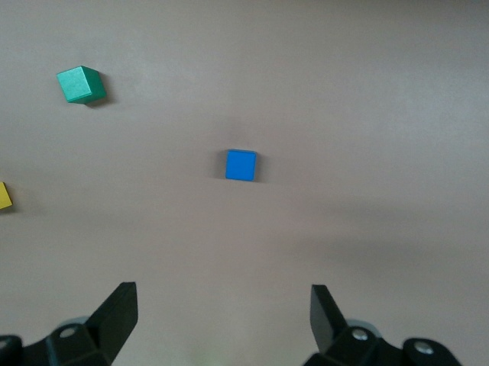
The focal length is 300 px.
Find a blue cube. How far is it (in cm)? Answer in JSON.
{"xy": [241, 165], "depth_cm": 51.2}
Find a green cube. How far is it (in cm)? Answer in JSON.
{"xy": [79, 84], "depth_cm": 49.4}
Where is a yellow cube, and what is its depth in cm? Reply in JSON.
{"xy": [4, 196], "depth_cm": 57.7}
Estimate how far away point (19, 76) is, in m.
0.545
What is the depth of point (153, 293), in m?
0.628
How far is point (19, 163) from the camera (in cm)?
57.9
